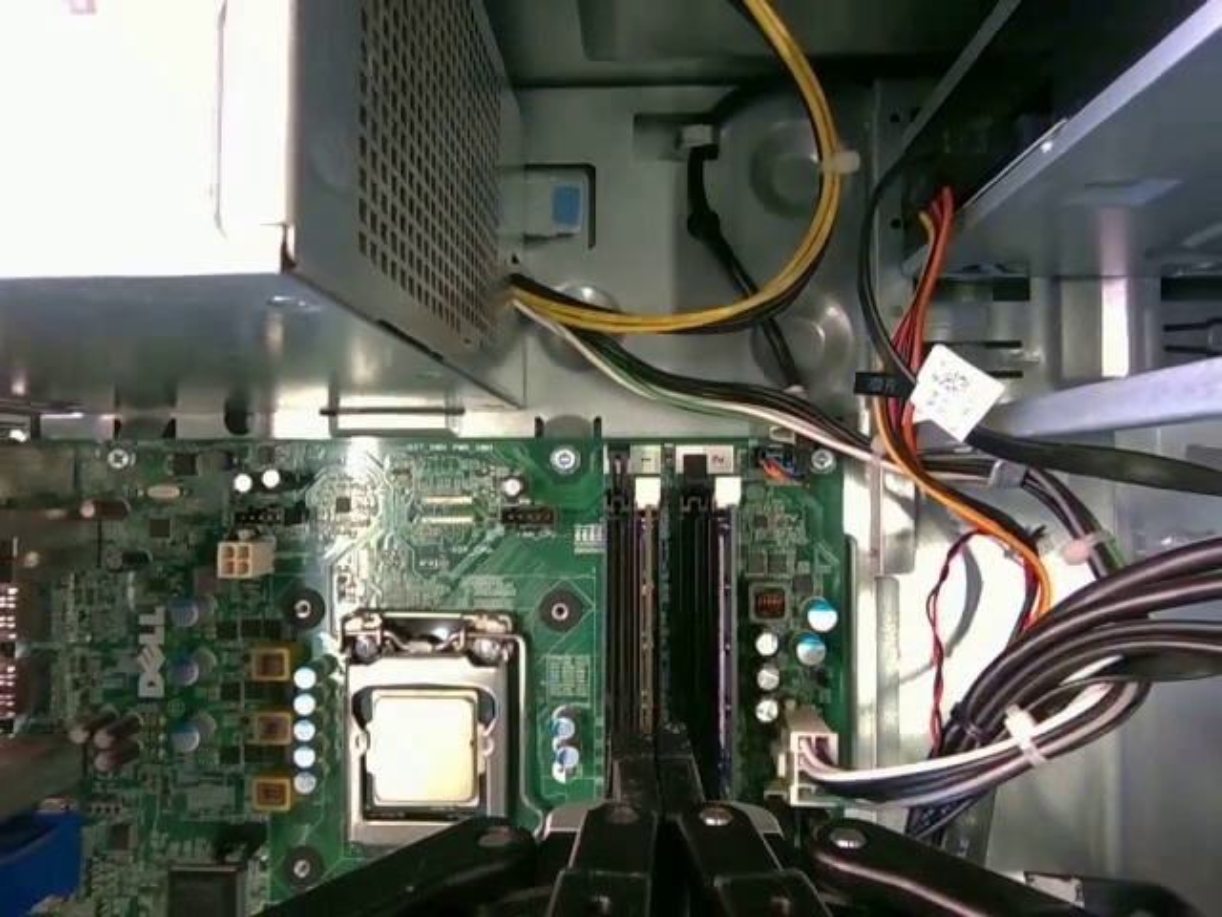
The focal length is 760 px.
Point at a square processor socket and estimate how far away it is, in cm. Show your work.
Location: (422, 755)
Edges: (422, 690), (422, 807)
Size in the image = 807 − 690 = 117 px
Real size ≈ 3.3 cm
Distance = focal length × real size / size in the image = 760 × 3.3 / 117 = 21.4 cm
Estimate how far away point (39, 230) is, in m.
0.078
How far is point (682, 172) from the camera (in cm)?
22.7
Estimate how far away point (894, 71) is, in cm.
21.2
